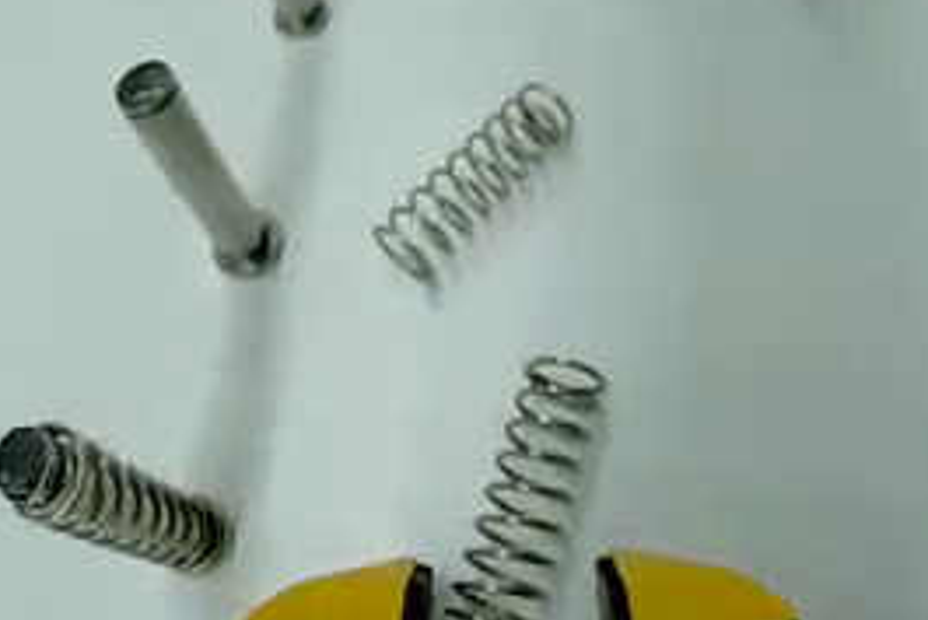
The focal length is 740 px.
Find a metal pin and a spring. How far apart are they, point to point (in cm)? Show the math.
Metal pin: pixel (243, 236), depth ≈ 16.1 cm
Spring: pixel (516, 562), depth ≈ 13.0 cm
Difference across the image ≈ 8.6 cm
Depth difference = 16.1 − 13.0 = 3.1 cm
Distance = √(difference across the image² + depth difference²) = √(8.6² + 3.1²) = 9.1 cm
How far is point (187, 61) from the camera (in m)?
0.21
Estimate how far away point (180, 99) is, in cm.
12.6
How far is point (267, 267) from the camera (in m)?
0.17
